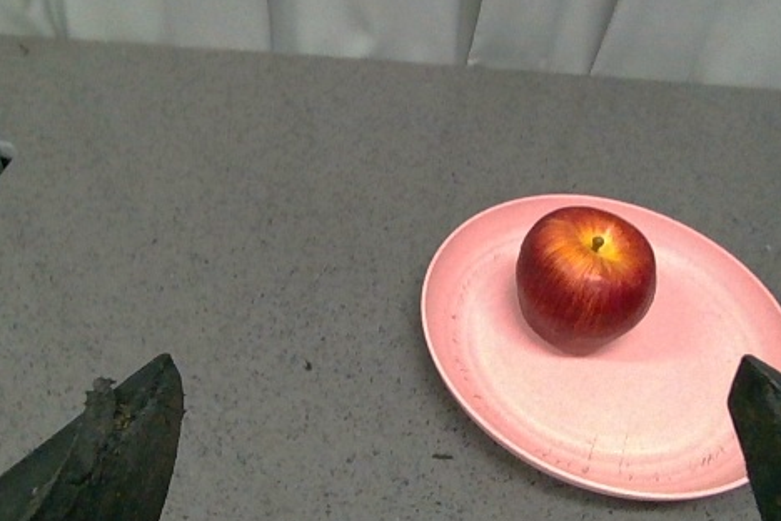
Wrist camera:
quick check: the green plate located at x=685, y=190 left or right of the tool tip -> not visible
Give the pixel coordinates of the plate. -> x=638, y=423
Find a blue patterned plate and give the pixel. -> blue patterned plate not found
